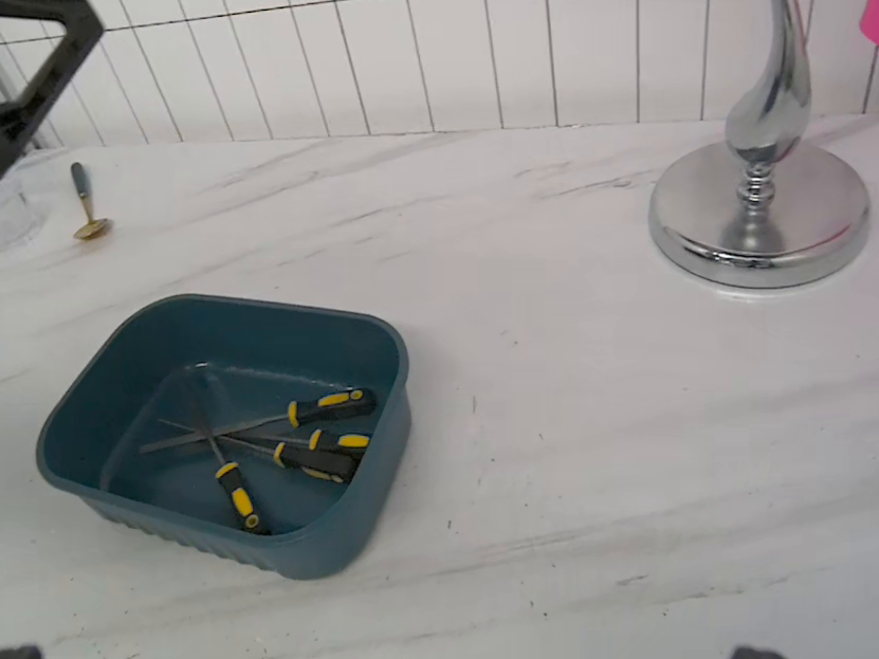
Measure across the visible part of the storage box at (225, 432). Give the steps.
True span ~ 17.0 cm
Opposite edges: (190, 546), (267, 302)
Apparent span = sqrt((267 - 190)**2 + (546 - 302)**2) = 256 px
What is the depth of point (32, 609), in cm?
46.6
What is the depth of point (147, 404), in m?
0.562
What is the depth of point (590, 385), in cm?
48.4
